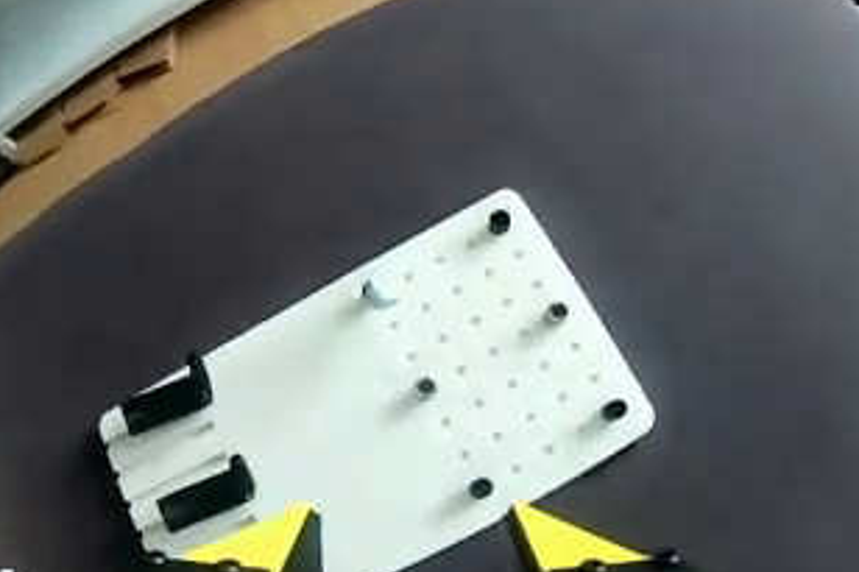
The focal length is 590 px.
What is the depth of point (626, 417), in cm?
29.7
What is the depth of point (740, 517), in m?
0.281
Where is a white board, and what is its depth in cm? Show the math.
Position in the image: (411, 383)
Opposite edges: (302, 301), (443, 551)
Size in pixels = sqrt((443 - 302)^2 + (551 - 301)^2) = 287 px
Real size ≈ 16.0 cm
Distance from the camera = focal length * real size / size in pixels = 590 * 16.0 / 287 = 32.9 cm
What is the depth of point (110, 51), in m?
1.236
